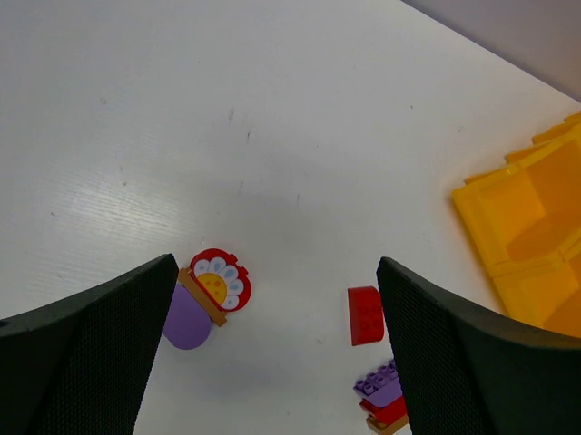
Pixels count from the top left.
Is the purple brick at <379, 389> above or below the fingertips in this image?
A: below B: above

A: below

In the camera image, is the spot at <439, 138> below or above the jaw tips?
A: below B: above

B: above

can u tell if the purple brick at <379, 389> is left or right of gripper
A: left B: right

B: right

